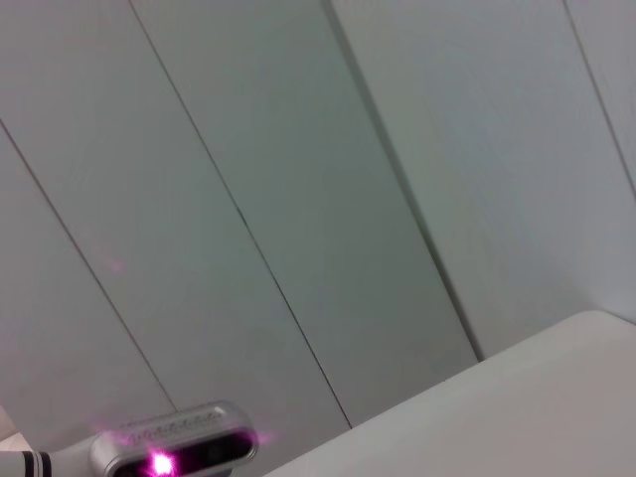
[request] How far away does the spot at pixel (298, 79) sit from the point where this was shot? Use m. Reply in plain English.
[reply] 1.30 metres, roughly.
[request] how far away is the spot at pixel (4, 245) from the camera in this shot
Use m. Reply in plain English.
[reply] Roughly 1.36 metres from the viewpoint.
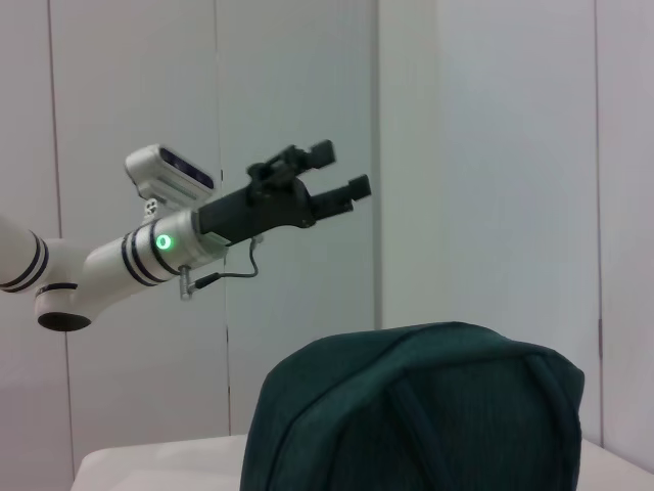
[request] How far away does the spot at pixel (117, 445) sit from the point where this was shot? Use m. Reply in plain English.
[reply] 1.47 metres, roughly.
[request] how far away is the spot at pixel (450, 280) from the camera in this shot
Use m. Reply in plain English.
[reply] Roughly 1.07 metres from the viewpoint.
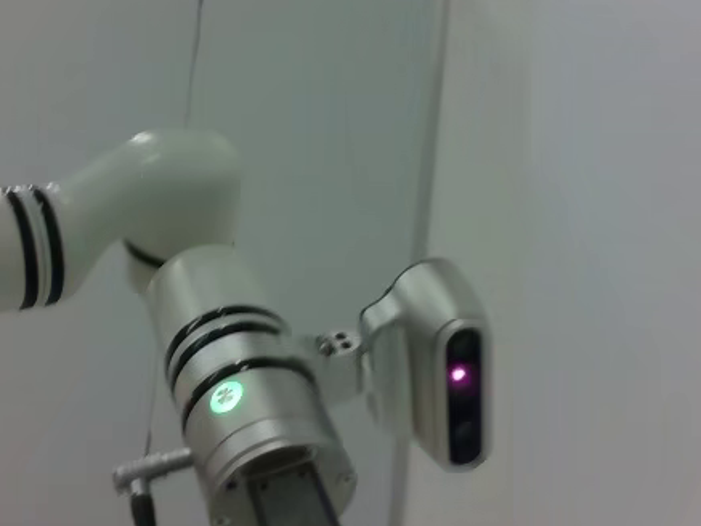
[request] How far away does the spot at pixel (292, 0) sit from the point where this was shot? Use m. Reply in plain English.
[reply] 1.45 metres, roughly.
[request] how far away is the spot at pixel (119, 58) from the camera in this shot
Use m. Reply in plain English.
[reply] Roughly 1.42 metres from the viewpoint.
